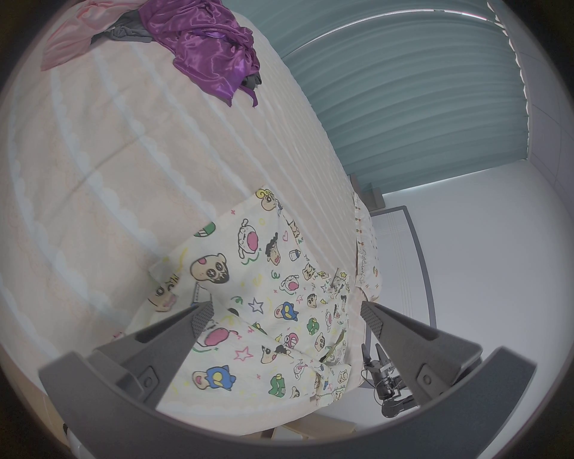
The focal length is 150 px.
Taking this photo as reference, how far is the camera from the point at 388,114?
969 millimetres

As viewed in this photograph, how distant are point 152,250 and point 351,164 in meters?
1.707

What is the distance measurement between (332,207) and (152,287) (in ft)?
2.120

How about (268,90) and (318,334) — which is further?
(268,90)

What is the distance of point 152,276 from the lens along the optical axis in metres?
0.121

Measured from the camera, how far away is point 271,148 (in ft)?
1.140

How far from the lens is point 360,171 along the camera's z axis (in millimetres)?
1501

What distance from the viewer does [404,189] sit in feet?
4.745

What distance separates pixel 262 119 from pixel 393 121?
4.466 ft

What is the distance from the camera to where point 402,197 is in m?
1.388

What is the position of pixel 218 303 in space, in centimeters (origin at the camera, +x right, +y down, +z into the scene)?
(-7.7, 8.4, 15.8)

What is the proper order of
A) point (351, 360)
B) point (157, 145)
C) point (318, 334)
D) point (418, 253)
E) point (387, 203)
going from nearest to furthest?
point (157, 145), point (318, 334), point (351, 360), point (418, 253), point (387, 203)

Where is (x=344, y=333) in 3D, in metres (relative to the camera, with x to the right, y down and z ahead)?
(0.184, 0.326, 0.414)

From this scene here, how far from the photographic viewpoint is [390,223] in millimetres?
1267

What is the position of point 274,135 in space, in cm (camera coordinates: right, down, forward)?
(-3.2, -25.1, 37.5)

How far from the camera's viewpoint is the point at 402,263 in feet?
3.275

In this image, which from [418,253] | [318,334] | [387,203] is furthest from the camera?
[387,203]

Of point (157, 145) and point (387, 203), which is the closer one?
point (157, 145)

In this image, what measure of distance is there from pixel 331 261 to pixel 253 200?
35.9 centimetres

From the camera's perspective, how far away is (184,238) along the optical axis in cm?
15.8

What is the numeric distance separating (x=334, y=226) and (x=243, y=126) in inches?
18.82

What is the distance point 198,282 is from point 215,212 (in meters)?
0.096

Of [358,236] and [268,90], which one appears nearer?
[268,90]
